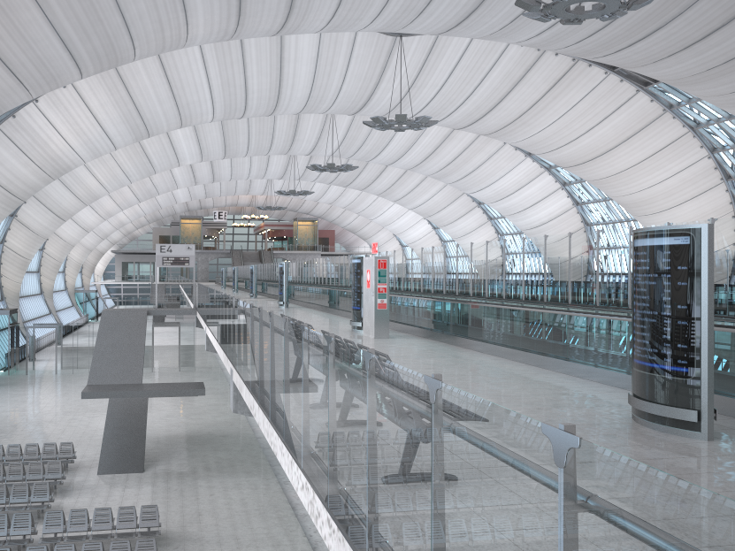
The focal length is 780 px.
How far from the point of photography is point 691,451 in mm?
6496

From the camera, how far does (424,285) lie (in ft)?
74.8

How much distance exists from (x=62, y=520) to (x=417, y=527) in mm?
17206

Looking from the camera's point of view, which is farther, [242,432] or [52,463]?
[242,432]

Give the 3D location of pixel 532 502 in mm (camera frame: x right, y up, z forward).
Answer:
(433, -600, 2092)

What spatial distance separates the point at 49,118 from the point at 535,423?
4294cm

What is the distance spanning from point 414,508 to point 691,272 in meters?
4.83

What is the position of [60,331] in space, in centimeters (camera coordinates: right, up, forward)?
(-1933, -351, 4872)

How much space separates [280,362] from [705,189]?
50.0 metres

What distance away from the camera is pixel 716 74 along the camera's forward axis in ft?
115

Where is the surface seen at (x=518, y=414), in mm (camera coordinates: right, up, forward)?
(414, -380, 2170)

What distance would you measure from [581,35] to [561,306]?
75.0ft

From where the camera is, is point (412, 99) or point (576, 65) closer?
point (576, 65)

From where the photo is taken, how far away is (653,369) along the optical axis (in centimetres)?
738

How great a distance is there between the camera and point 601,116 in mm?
48427

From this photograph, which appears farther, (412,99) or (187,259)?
(412,99)

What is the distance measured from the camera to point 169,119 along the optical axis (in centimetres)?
4565

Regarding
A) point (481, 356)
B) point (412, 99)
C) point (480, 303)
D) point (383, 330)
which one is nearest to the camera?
point (481, 356)

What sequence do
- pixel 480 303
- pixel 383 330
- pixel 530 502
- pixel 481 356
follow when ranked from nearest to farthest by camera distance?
pixel 530 502, pixel 481 356, pixel 480 303, pixel 383 330

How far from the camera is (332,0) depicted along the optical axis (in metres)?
29.3

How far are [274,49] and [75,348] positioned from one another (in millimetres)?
22689

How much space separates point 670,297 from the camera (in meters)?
7.17

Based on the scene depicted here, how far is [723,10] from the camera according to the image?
101 ft
